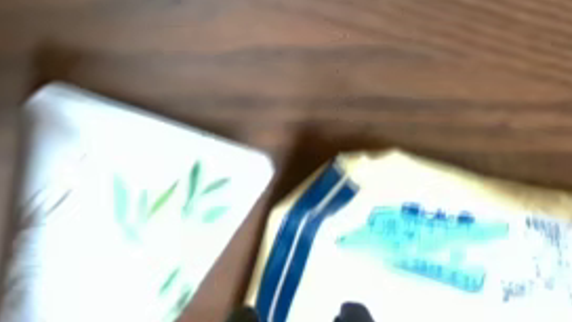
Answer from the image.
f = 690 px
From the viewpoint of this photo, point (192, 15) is 213 mm away.
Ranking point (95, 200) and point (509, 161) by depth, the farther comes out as point (509, 161).
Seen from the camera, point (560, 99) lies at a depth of 275 mm.
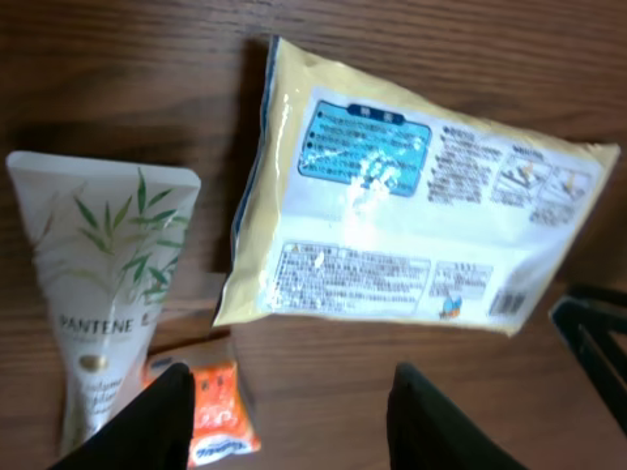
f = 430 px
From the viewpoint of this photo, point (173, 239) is 180 mm away.
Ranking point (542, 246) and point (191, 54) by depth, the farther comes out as point (542, 246).
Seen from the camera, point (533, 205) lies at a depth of 242 mm.
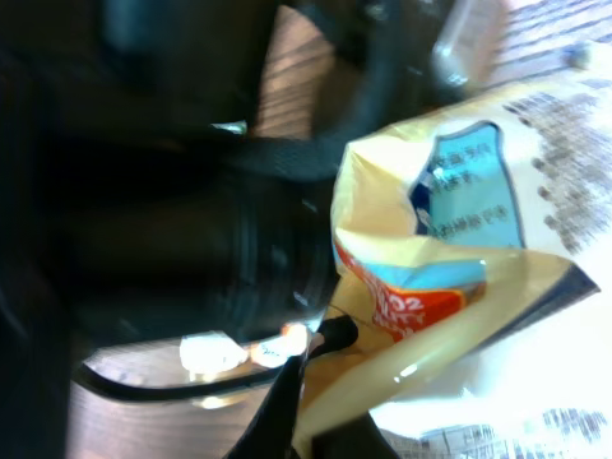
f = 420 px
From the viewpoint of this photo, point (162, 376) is 375 mm away.
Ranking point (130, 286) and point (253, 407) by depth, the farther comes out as point (253, 407).
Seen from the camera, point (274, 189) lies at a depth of 108 mm.
